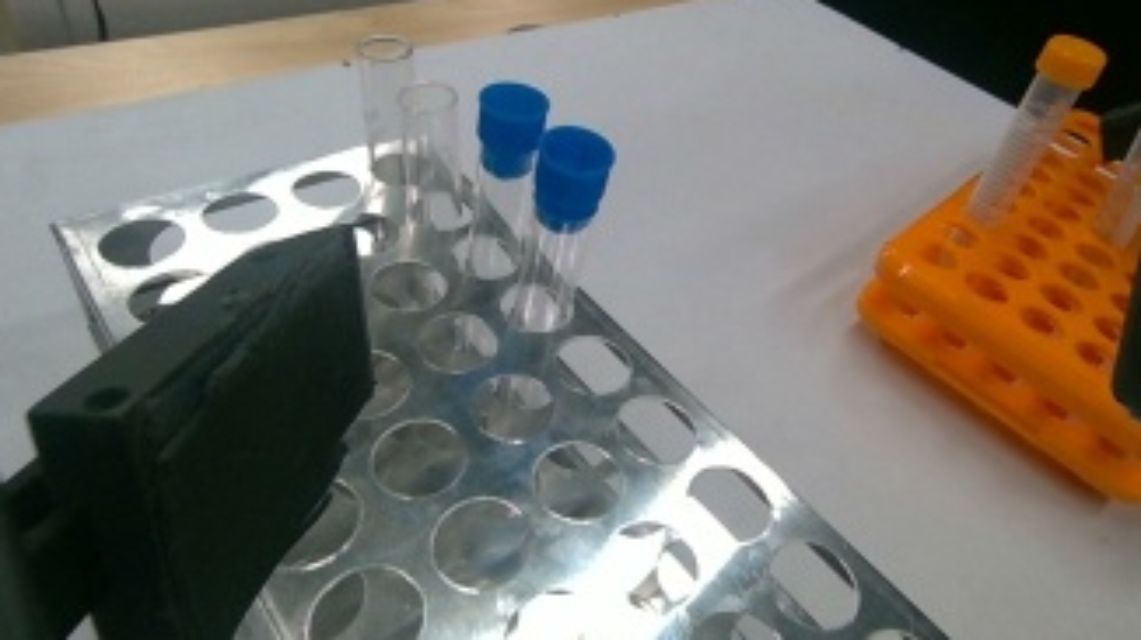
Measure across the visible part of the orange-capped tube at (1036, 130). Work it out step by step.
Physical span: about 8.1 cm
Endpoints: (989, 225), (1081, 41)
Span in the image = sqrt((1081 - 989)^2 + (225 - 41)^2) = 206 px
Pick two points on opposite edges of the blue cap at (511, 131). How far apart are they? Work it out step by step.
Physical span: about 2.1 cm
Endpoints: (506, 177), (516, 87)
Span in the image = sqrt((516 - 506)^2 + (177 - 87)^2) = 91 px
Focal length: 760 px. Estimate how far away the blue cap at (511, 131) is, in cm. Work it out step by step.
Distance from the camera = focal length * physical span / span in the image = 760 * 2.1 / 91 = 17.5 cm
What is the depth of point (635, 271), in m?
0.330
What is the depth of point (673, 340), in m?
0.302
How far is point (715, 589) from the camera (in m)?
0.148
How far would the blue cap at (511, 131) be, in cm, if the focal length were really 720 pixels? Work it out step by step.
Distance from the camera = focal length * physical span / span in the image = 720 * 2.1 / 91 = 16.6 cm
